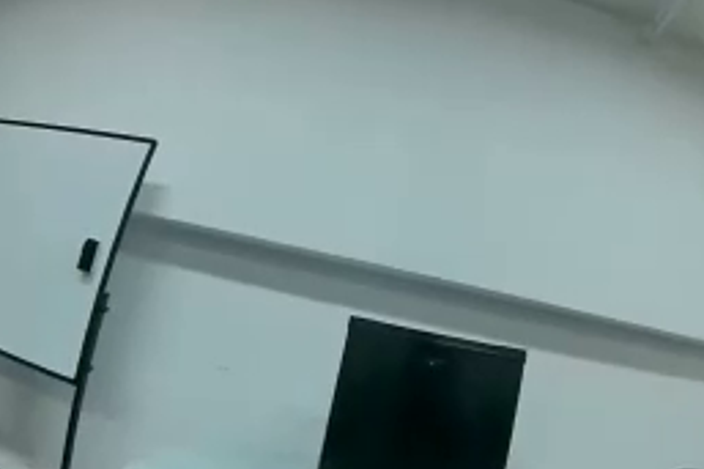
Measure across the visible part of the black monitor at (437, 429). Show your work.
True span ≈ 39.6 cm
Edges: (329, 406), (508, 444)
Span in pixels = sqrt((508 - 329)^2 + (444 - 406)^2) = 183 px
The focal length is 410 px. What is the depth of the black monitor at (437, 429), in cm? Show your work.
Depth = focal length * true span / span in pixels = 410 * 39.6 / 183 = 88.7 cm
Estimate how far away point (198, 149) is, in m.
1.475
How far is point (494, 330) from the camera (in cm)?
152.7
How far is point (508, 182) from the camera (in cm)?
151.0
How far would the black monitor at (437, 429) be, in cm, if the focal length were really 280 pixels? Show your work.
Depth = focal length * true span / span in pixels = 280 * 39.6 / 183 = 60.6 cm
